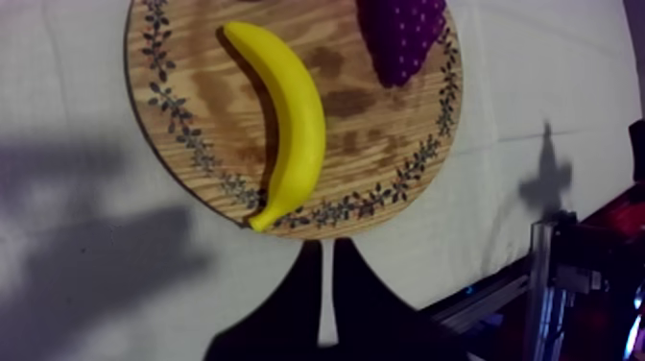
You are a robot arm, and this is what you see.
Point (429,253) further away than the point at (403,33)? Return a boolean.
true
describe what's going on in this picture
a round wooden board with a leafy border sits on a pale cloth, holding a yellow banana and a purple dotted item that's partly out of frame. dark gripper fingers reach in from the bottom, and there's some metal and black equipment at the lower right. shadows fall across the cloth on both sides.
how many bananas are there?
just one
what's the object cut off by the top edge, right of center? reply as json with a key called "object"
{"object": "purple fruit-like item with pale dots"}
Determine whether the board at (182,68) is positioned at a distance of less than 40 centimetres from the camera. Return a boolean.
true
